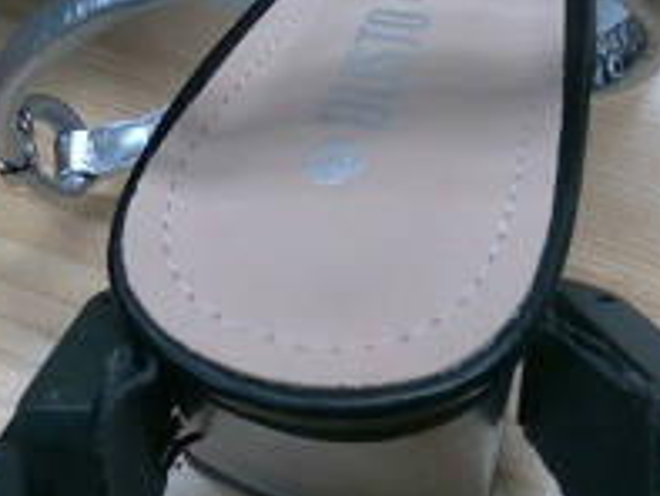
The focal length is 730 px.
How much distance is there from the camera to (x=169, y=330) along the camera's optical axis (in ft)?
0.214

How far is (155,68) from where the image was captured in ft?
0.589

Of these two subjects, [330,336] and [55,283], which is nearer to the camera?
[330,336]

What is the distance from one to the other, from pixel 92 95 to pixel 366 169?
12.0 cm

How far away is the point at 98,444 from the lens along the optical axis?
0.064 meters

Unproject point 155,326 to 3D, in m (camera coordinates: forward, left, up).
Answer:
(0.066, 0.016, -0.007)

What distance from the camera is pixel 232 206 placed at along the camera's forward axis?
74 millimetres

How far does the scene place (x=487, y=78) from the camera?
84 mm

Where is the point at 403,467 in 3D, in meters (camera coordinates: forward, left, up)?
(0.075, -0.008, -0.023)

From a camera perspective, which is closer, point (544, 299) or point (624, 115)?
point (544, 299)

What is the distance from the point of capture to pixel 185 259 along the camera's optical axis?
70 mm

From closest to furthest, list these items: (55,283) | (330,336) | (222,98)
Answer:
(330,336) → (222,98) → (55,283)

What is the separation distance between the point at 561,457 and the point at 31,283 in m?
0.106

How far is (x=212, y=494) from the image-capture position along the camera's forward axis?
0.115m

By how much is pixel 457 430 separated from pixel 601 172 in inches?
3.88

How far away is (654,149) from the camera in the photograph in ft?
0.508

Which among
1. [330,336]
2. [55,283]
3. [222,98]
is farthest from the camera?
[55,283]

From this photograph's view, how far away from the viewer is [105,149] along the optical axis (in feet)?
0.445

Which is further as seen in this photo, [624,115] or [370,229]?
[624,115]

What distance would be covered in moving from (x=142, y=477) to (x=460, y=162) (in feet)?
0.153

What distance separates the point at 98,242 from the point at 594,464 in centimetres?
10.6

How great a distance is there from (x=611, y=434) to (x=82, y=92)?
146 millimetres

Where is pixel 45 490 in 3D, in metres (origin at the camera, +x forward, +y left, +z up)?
(0.065, 0.026, -0.023)
